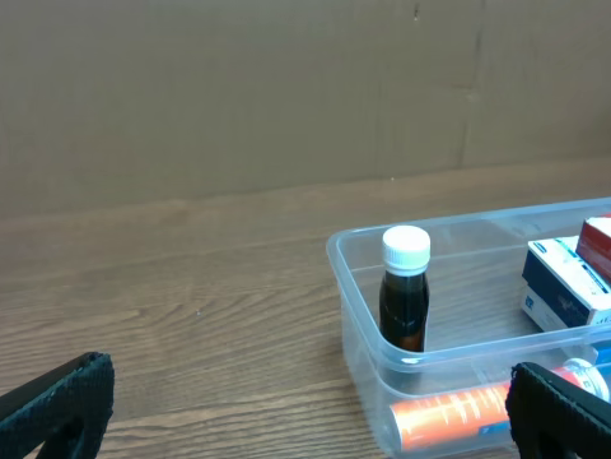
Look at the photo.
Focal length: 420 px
[request] Give the along-axis distance from the fingertip plane to the bottle at (405, 240). Give it in cm.
[reply] 16 centimetres.
[request] Is the container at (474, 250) left or right of the gripper, and by how much? Give it in cm.
[reply] 13 centimetres to the right.
[request] Along the approach direction, how far must the gripper still advance to reach the container? Give it in cm.
[reply] 22 centimetres.
